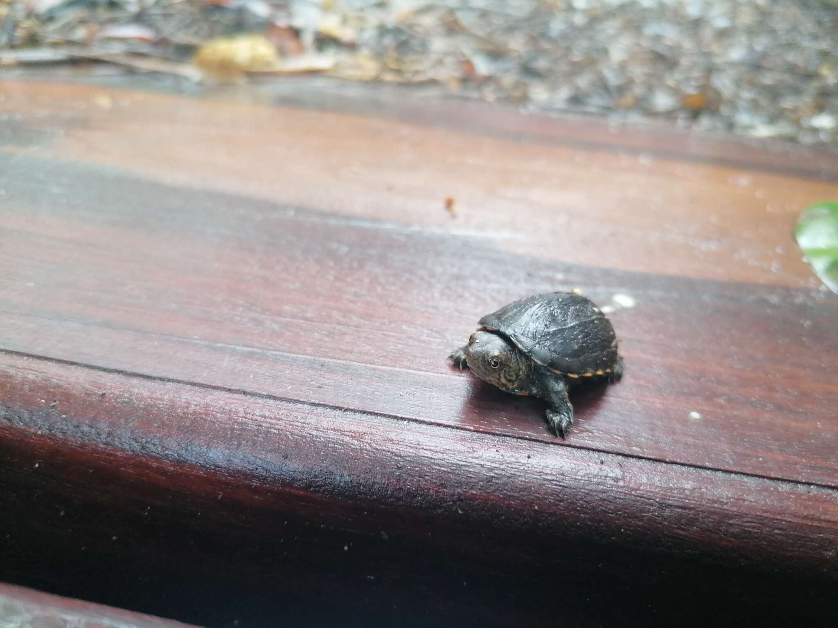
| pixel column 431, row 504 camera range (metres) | 0.19 |
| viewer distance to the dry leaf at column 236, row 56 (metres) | 0.44 |
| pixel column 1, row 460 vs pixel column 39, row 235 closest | pixel column 1, row 460 |
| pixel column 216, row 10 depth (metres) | 0.47 |
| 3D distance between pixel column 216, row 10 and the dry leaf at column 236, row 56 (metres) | 0.05 |
